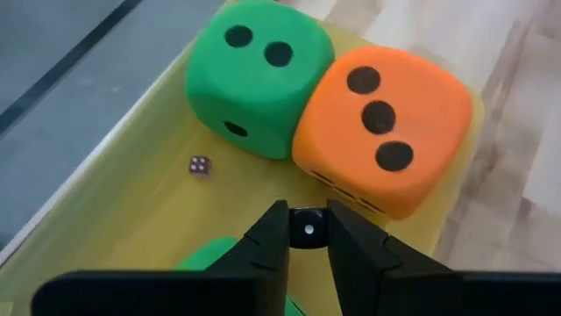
1. Please report the distance between the lens and the yellow tray at (132, 206). Measure in mm. Just the number.
222
2. does the tiny black die at (307, 229) sit closer to the lens than the spot at pixel (251, 110) does
Answer yes or no.
yes
3. The tiny black die at (307, 229) to the spot at pixel (244, 129), how far (mm)? Just the number.
110
